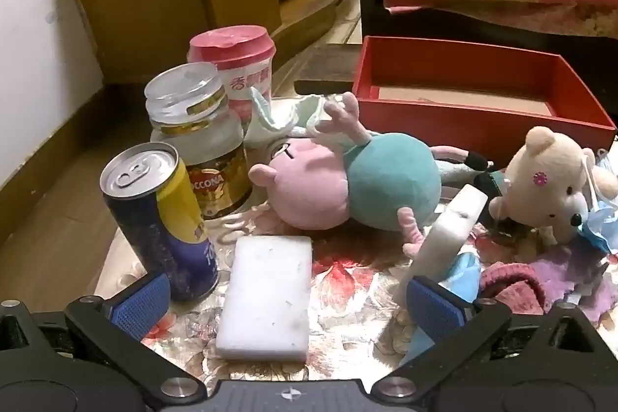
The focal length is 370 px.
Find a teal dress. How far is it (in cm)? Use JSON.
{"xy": [394, 180], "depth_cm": 25.3}
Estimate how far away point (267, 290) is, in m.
0.246
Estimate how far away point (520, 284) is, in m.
0.189
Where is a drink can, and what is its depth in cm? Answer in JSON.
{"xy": [163, 221], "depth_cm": 20.9}
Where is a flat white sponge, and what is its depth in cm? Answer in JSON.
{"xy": [266, 294], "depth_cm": 24.4}
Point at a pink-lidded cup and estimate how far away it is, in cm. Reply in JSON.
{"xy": [237, 62], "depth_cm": 29.4}
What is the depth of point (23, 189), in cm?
78.6
